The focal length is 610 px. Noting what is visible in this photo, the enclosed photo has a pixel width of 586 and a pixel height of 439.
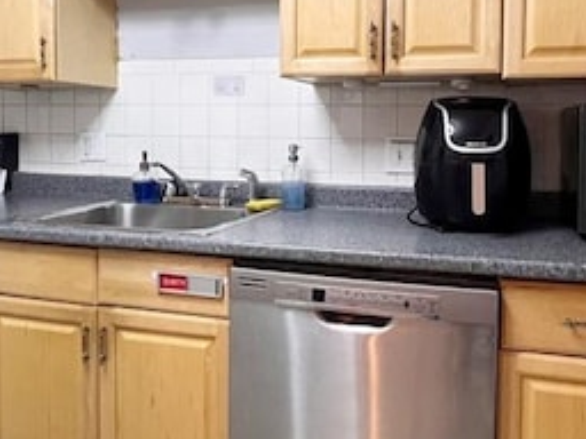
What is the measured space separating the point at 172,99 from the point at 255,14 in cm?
44

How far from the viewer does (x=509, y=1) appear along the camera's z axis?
4.82 feet

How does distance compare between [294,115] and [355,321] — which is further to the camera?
[294,115]

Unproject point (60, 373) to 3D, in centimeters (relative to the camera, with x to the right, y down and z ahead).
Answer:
(-60, 39, 171)

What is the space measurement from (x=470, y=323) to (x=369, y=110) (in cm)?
92

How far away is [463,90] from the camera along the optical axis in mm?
1873

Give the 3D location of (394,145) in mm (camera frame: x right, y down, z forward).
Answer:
(342, -257, 1955)

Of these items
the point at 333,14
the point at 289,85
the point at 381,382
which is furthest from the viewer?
the point at 289,85

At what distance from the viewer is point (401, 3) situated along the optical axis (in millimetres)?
1569

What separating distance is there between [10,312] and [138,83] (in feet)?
3.09

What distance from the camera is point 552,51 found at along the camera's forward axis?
145 centimetres

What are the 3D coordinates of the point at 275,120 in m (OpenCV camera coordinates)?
(-0.05, -0.36, 2.10)

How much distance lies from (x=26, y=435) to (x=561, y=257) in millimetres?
1466

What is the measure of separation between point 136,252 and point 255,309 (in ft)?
1.15

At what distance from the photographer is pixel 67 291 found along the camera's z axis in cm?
168

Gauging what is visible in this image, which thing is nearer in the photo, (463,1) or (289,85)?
(463,1)

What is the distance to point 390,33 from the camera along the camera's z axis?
62.8 inches

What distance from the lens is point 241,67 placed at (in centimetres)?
212

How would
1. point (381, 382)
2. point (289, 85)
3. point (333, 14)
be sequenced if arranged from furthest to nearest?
point (289, 85) > point (333, 14) > point (381, 382)

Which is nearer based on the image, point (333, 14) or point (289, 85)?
point (333, 14)

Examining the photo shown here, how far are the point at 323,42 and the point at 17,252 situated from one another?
3.31 feet

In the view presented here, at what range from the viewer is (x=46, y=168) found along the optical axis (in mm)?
2450

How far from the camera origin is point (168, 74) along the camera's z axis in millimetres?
2229
